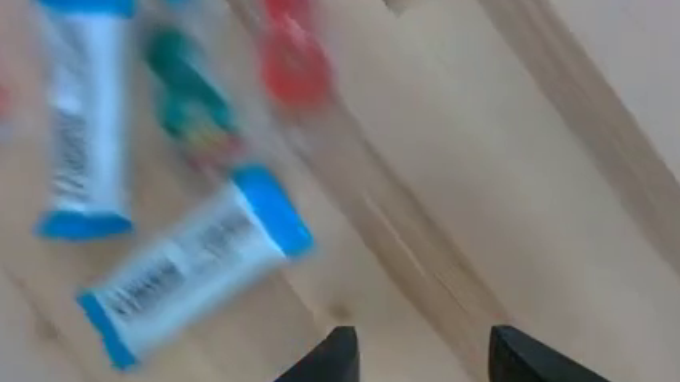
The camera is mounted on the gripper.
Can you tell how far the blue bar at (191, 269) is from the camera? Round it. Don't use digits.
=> nineteen centimetres
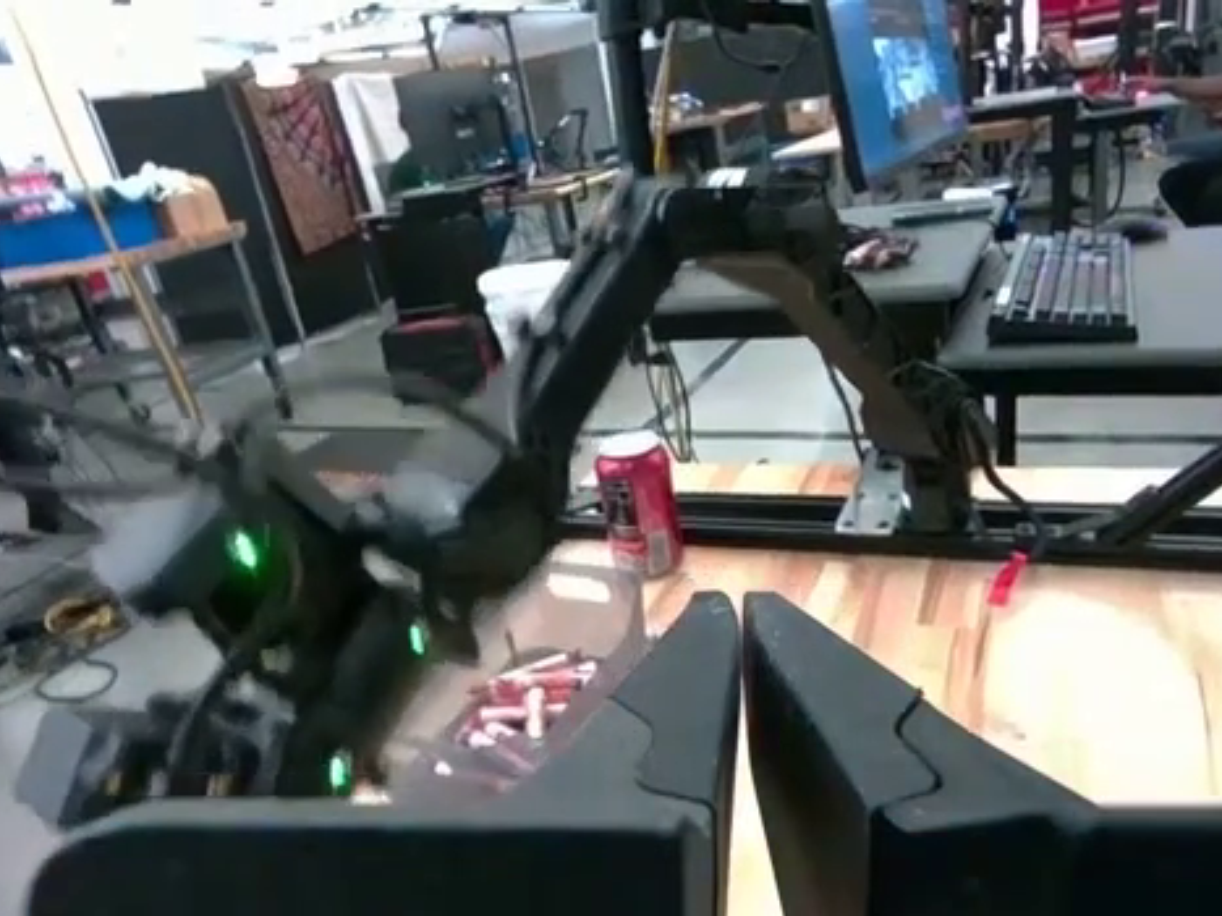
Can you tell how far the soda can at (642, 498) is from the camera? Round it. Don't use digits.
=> seventy-three centimetres
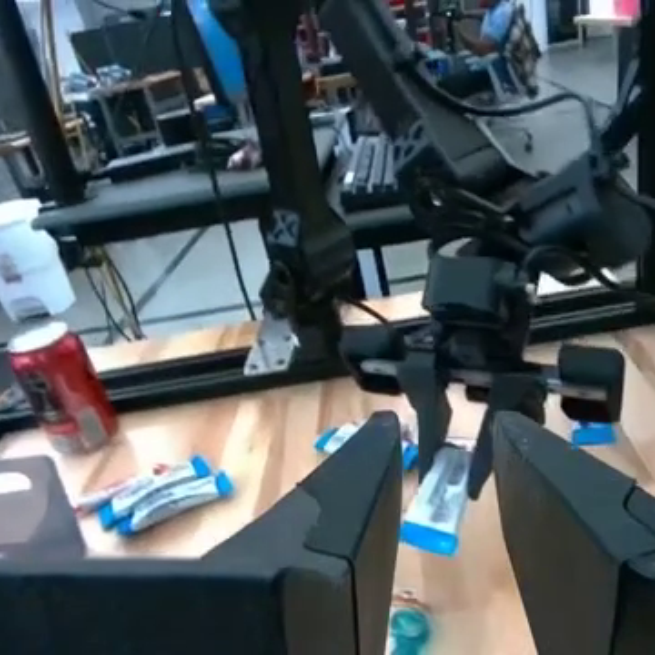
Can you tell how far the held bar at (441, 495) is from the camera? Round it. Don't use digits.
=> thirty-four centimetres
